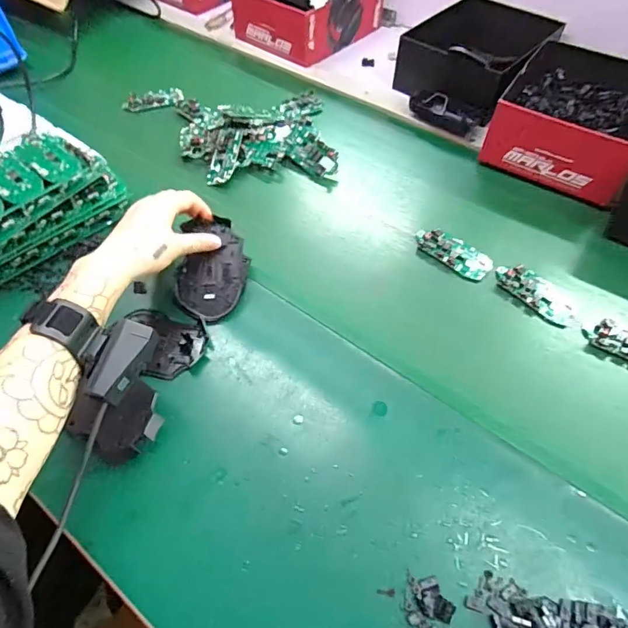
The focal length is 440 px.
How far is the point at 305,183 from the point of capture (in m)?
0.650

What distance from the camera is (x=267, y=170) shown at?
648 mm

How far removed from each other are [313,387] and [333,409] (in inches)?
1.20

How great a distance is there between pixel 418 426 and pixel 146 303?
325mm

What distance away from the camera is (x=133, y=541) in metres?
0.375

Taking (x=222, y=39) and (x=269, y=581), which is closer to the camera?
(x=269, y=581)

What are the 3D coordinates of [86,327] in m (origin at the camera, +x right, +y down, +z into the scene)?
(-0.187, 0.011, 0.365)

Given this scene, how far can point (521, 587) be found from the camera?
1.156 feet

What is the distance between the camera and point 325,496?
15.54 inches

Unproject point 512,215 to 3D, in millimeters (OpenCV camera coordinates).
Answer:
(271, -135, 609)

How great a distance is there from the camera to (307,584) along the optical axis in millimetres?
358

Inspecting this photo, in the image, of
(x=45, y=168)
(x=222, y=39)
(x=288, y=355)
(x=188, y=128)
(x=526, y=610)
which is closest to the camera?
(x=526, y=610)

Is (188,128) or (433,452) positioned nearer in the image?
(433,452)

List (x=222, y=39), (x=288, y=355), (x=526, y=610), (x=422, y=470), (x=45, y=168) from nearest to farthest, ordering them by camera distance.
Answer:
(x=526, y=610) → (x=422, y=470) → (x=288, y=355) → (x=45, y=168) → (x=222, y=39)

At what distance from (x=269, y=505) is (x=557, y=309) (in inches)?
15.18

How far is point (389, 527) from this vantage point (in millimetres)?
379

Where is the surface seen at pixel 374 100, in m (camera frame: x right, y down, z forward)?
(0.105, -0.367, 0.763)

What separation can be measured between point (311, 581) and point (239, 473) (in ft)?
0.348

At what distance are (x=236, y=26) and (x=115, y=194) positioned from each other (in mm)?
496

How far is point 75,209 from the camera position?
1.814 feet

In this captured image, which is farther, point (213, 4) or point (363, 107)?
point (213, 4)

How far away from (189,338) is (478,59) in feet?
1.897

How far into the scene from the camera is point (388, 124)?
72.6 centimetres
